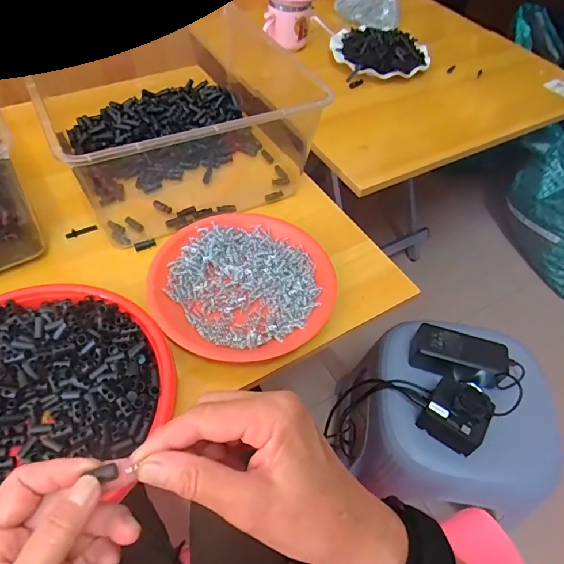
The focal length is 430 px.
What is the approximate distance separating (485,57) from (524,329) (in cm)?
80.0

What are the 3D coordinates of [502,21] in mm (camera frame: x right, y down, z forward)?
(595, -703, 1171)

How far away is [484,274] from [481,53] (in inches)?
24.52

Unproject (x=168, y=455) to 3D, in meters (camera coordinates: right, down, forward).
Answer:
(-0.059, 0.091, 0.227)

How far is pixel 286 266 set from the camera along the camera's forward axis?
489mm

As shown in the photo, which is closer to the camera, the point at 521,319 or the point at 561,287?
the point at 561,287

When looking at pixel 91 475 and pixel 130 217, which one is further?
pixel 130 217

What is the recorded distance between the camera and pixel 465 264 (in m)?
1.364

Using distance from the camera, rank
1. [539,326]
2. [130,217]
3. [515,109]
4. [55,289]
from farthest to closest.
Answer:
[539,326] > [515,109] > [130,217] > [55,289]

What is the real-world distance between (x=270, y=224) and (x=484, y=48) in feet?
2.759

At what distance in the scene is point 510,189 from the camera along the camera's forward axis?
3.872ft

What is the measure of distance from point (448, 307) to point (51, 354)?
1294mm

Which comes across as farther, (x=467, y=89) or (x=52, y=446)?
(x=467, y=89)

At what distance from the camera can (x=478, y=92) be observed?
108.9cm

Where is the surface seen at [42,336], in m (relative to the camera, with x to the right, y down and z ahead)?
(-0.218, 0.050, 0.395)

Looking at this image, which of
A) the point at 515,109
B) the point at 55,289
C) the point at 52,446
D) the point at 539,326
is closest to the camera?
the point at 52,446

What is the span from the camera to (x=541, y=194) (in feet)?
3.746

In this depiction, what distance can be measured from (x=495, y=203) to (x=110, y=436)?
3.926 feet

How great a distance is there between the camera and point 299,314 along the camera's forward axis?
0.452 m

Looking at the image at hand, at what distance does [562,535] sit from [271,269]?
1.654 metres

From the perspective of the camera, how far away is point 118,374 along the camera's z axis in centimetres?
38.0

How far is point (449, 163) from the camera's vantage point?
49.06 inches

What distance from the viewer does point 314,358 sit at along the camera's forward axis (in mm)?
981
